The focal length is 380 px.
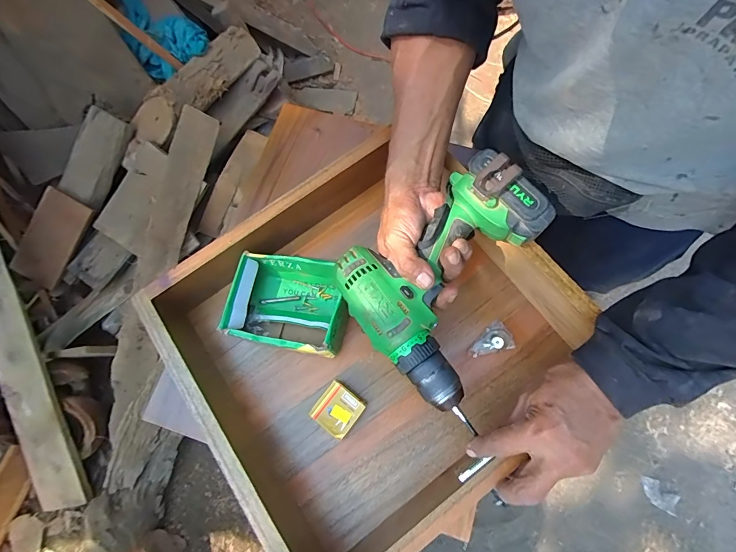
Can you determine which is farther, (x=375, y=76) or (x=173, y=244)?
(x=375, y=76)

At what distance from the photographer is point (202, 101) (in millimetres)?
1116

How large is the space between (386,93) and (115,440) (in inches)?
57.24

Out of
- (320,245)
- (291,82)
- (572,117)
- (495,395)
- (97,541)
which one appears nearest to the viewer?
(572,117)

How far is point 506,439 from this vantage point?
30.4 cm

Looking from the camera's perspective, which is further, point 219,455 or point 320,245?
point 320,245

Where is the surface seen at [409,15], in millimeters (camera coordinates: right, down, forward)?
(38, -241, 351)

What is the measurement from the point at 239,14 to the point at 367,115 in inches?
20.90

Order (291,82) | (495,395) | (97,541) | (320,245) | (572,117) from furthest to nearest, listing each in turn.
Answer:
(291,82) → (97,541) → (320,245) → (495,395) → (572,117)

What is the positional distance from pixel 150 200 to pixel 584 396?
120.5 cm

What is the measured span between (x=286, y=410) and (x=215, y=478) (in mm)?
920

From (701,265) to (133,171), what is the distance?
128.7cm

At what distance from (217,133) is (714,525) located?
1.725 meters

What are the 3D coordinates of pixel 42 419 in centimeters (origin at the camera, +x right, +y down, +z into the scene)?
(-98.2, 43.2, 114.5)

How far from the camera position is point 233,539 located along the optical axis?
1.087 m

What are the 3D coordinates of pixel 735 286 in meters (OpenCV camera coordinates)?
(0.262, 0.007, 0.271)

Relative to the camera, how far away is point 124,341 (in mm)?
1083

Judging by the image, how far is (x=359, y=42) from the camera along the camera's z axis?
5.093 ft

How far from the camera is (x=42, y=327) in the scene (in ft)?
4.544

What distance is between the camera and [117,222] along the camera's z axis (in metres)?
1.132

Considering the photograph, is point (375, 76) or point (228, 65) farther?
point (375, 76)

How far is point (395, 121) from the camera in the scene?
38.8 cm

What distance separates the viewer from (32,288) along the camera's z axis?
3.830 ft
